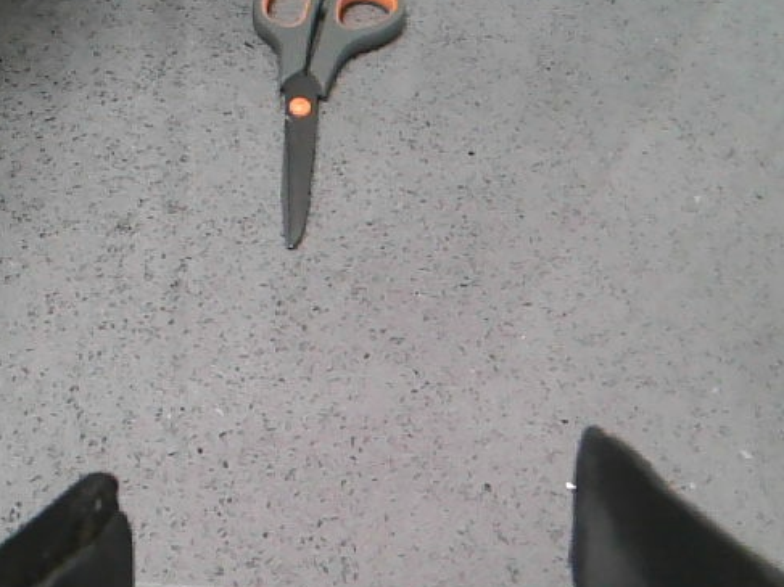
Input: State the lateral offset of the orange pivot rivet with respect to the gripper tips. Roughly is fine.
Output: 25 mm to the left.
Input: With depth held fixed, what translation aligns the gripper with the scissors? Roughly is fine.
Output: 21 mm to the left, then 54 mm up.
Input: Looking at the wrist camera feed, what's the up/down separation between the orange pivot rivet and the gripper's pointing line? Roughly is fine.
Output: 29 mm up.
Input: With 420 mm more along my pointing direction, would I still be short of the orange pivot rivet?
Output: No.
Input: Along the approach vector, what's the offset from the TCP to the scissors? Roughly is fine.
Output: 327 mm.
